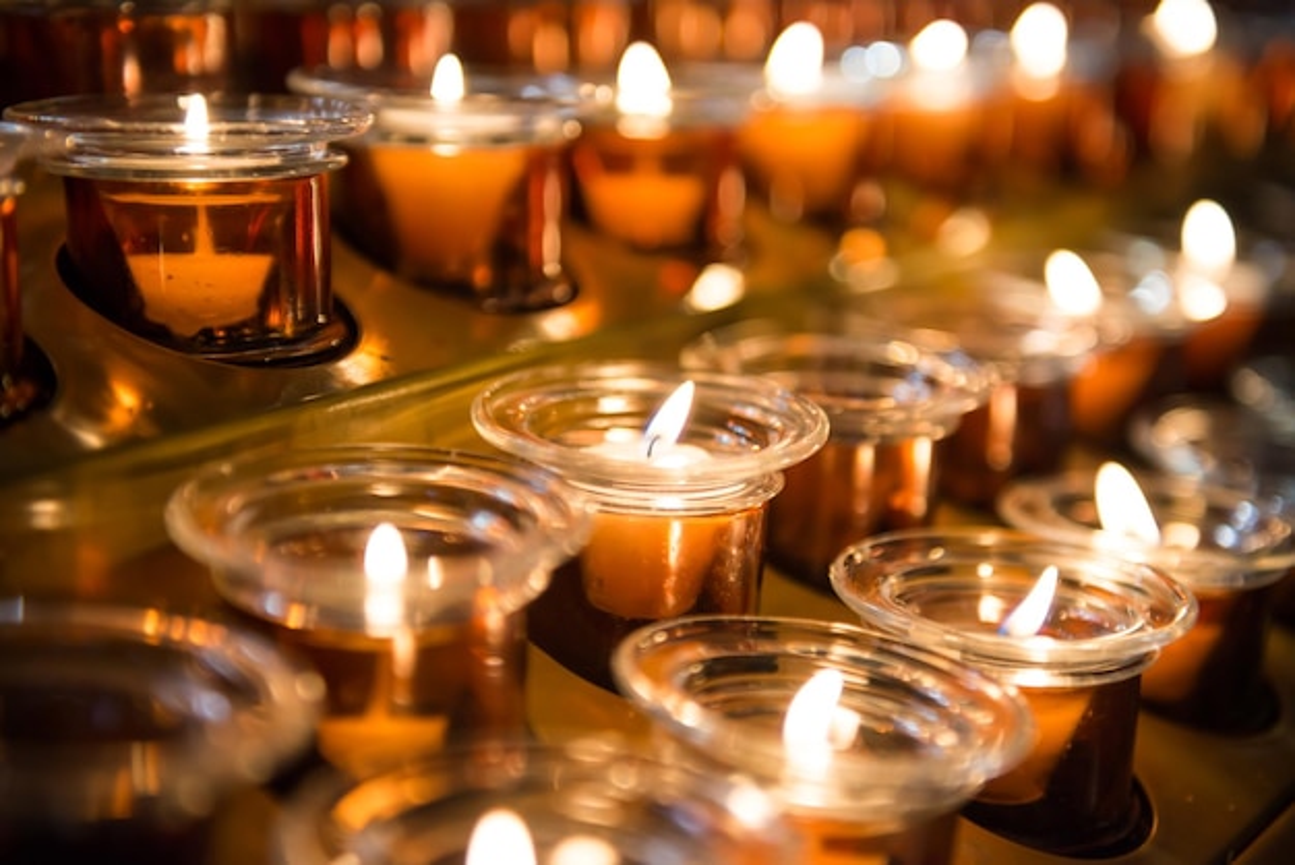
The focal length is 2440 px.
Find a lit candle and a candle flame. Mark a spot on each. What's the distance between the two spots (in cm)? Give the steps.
Lit candle: at (660, 164), depth ≈ 63.2 cm
Candle flame: at (1124, 505), depth ≈ 58.3 cm
Offset in the image plane ≈ 14.0 cm
Depth offset = 63.2 - 58.3 = 4.9 cm
Distance = sqrt(offset in the image plane^2 + depth offset^2) = sqrt(14.0^2 + 4.9^2) = 14.8 cm
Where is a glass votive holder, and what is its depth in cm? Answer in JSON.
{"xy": [385, 582], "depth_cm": 43.5}
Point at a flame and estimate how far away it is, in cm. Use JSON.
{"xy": [383, 578], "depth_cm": 43.6}
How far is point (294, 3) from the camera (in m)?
0.610
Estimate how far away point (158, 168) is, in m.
0.491
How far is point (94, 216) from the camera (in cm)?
50.1
